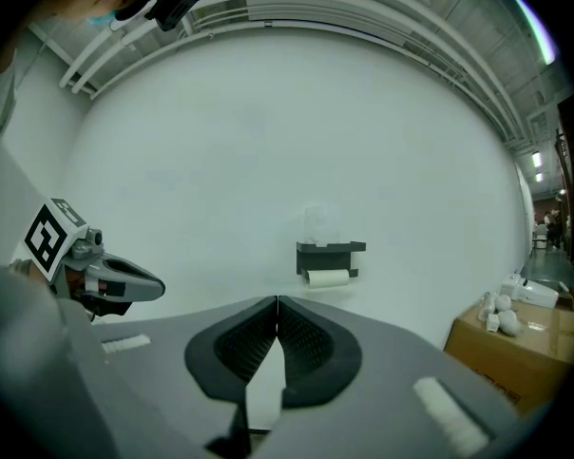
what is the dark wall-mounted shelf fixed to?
the white wall
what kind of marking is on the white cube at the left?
black and white square fiducial tag
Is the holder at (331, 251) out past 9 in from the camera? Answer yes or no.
yes
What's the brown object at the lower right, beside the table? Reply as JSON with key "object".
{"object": "cardboard box"}
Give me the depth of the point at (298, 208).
about 15.8 in
